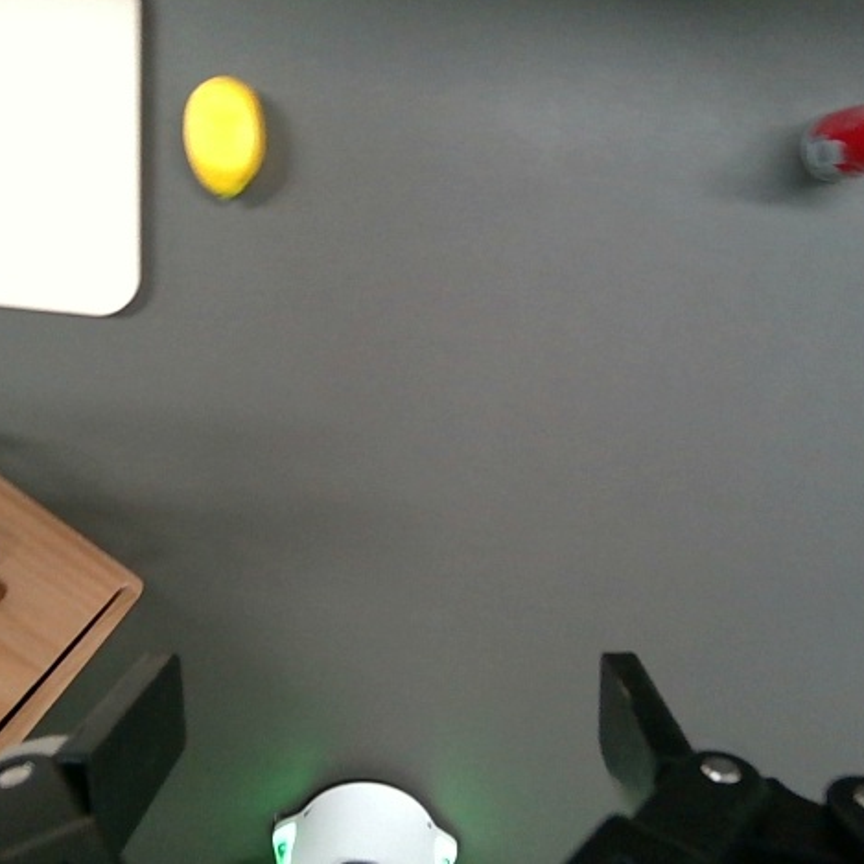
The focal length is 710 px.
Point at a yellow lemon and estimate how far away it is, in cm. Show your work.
Location: (221, 116)
Edge pixels: (224, 76), (224, 196)
Apparent size = 196 − 76 = 120 px
Physical size ≈ 8.5 cm
Distance = focal length × physical size / apparent size = 710 × 8.5 / 120 = 50.3 cm
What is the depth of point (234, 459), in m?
0.63
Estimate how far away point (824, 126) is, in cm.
53.7
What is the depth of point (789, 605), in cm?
67.5
